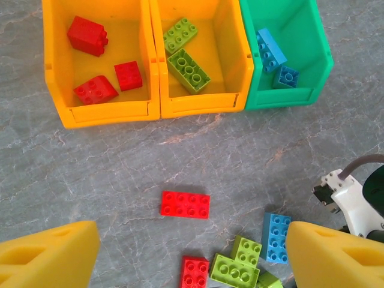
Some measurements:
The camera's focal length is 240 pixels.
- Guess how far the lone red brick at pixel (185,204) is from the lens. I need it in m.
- Close to 0.311 meters.
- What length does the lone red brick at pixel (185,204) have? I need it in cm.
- Maybe 6.5 centimeters.
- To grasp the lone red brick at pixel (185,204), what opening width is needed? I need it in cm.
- About 3.2 centimeters.
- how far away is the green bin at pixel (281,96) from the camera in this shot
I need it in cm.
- Estimated at 34.2 centimeters.
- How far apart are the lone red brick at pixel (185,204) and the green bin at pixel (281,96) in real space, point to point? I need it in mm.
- 206 millimeters or so.
